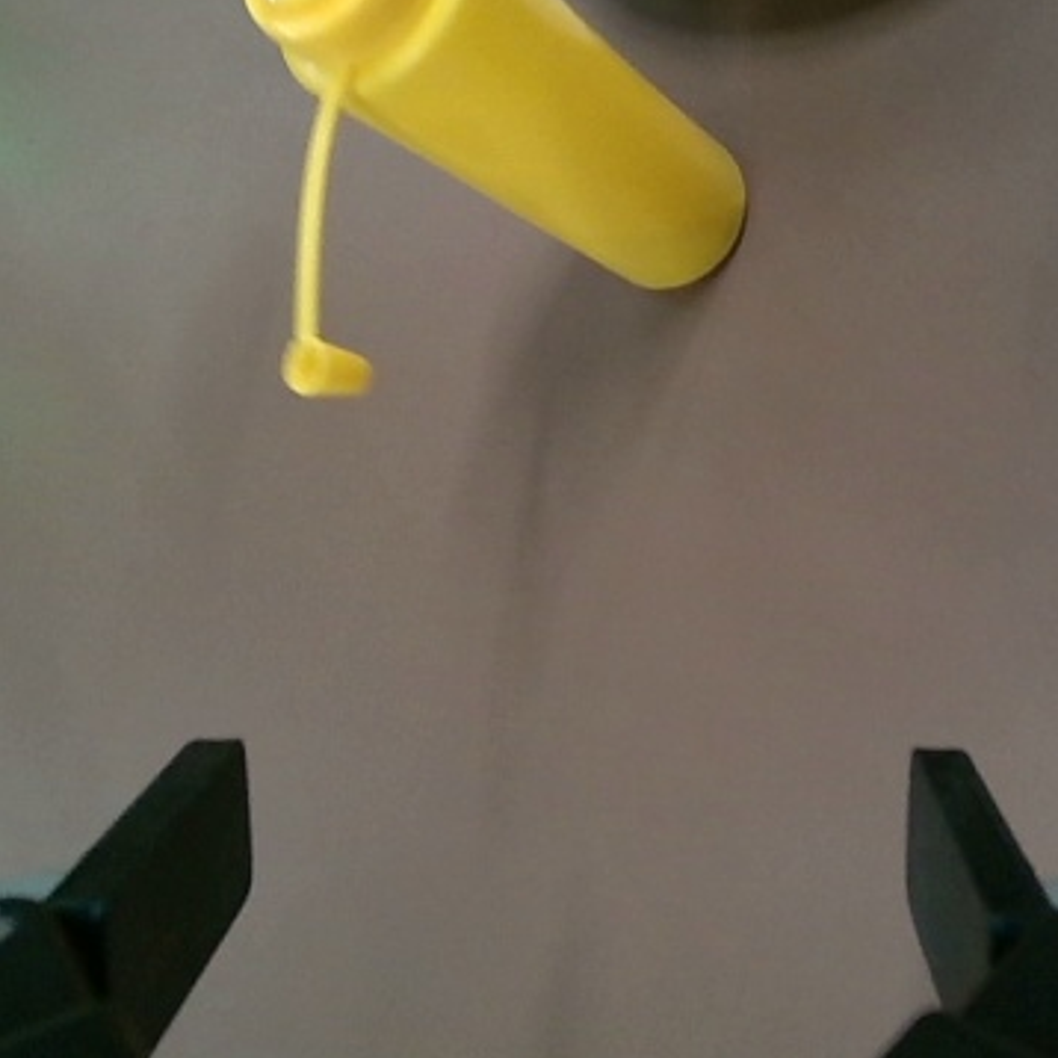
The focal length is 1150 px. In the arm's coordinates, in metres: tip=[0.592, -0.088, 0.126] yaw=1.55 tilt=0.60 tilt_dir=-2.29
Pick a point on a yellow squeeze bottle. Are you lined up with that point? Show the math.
Yellow squeeze bottle: at (403, 13)
Going straight down, the gripper lands at: (870, 723)
Error right in the picture ≈ -0.038 m
Error up in the picture ≈ 0.131 m
Picture right, in the arm's axes = (cos(yaw), sin(yaw)) = (cos(1.55), sin(1.55)) = (0.021, 1.000)
Picture up, in the arm's axes = (-sin(yaw), cos(yaw)) = (-1.000, 0.021)
Move = error right × picture right + error up × picture up = -0.038 × (0.021, 1.000) + 0.131 × (-1.000, 0.021) = (-0.132, -0.035) m
Goal = tip + move = (0.592, -0.088) + (-0.132, -0.035) = (0.460, -0.123) m
Distance to move = √((-0.132)² + (-0.035)²) = 0.137 m
Lined up (within 0.02 m)? 0.137 ≥ 0.02, so no
